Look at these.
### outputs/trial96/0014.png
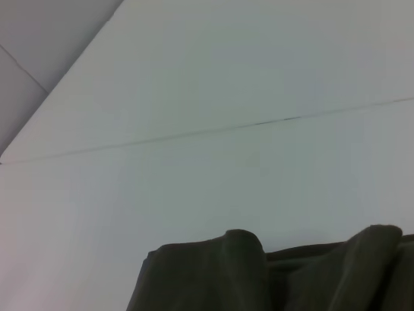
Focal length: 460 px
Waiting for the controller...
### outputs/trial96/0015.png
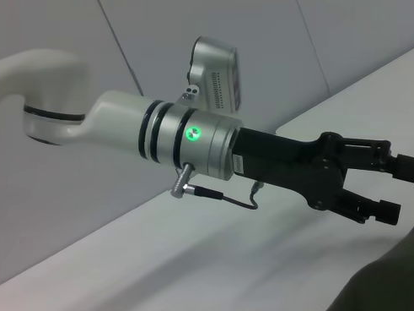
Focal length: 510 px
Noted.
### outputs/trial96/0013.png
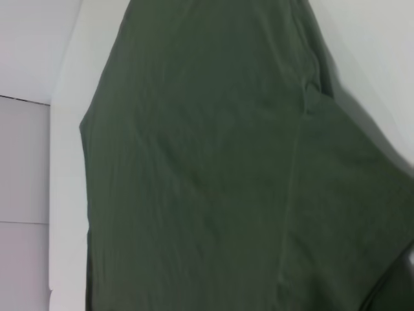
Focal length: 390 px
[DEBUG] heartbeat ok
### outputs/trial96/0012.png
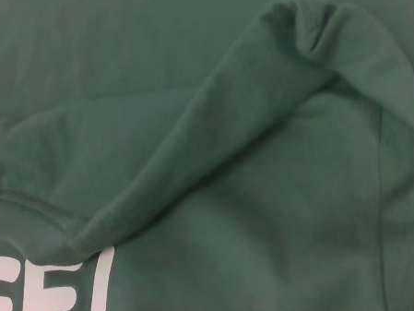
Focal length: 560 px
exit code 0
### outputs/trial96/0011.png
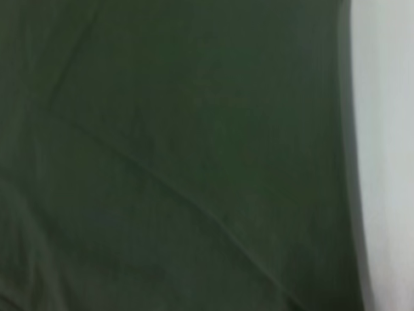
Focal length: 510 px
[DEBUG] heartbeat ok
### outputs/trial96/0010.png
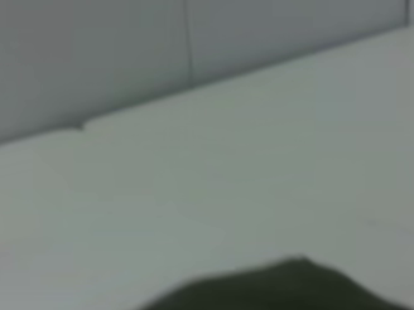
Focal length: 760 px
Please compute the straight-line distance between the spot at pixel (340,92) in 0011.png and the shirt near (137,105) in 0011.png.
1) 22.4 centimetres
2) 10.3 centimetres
2) 10.3 centimetres

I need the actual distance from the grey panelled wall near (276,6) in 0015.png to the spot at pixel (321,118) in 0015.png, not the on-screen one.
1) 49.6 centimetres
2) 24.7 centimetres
2) 24.7 centimetres

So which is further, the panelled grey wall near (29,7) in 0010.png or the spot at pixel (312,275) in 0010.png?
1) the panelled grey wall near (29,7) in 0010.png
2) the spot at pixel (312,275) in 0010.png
1) the panelled grey wall near (29,7) in 0010.png

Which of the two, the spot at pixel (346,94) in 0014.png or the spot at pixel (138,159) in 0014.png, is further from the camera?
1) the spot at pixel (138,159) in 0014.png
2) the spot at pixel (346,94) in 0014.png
1) the spot at pixel (138,159) in 0014.png

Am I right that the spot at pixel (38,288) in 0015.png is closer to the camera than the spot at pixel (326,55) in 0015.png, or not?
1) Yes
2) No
1) Yes

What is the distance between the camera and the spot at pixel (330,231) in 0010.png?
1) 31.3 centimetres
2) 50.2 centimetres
2) 50.2 centimetres

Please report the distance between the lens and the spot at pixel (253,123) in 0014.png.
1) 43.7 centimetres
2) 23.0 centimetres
1) 43.7 centimetres

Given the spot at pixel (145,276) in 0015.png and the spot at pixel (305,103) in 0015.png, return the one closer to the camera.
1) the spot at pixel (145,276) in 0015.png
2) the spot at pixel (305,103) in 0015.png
1) the spot at pixel (145,276) in 0015.png

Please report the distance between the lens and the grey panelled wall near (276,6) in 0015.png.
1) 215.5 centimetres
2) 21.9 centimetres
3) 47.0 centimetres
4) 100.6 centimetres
4) 100.6 centimetres

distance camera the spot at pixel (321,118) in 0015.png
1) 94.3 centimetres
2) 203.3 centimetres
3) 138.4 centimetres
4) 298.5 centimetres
1) 94.3 centimetres

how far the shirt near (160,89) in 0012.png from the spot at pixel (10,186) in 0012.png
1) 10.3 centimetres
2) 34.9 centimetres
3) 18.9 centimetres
1) 10.3 centimetres

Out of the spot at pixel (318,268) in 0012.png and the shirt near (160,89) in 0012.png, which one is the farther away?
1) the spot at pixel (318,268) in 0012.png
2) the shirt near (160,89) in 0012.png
2) the shirt near (160,89) in 0012.png

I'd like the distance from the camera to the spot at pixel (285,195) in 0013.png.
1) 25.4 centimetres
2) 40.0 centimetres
1) 25.4 centimetres

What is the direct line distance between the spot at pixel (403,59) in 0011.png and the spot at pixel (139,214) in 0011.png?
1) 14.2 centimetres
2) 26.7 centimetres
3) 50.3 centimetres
1) 14.2 centimetres

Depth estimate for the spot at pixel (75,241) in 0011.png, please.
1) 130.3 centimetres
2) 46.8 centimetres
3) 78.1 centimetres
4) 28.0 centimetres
4) 28.0 centimetres

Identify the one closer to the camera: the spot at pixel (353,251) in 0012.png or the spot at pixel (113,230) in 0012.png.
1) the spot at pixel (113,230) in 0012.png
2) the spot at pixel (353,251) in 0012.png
2) the spot at pixel (353,251) in 0012.png

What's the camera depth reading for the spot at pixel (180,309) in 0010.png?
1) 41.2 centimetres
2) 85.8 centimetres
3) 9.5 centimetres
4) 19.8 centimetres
1) 41.2 centimetres

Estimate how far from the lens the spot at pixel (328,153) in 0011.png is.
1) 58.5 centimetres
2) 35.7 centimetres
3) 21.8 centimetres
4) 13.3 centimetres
3) 21.8 centimetres

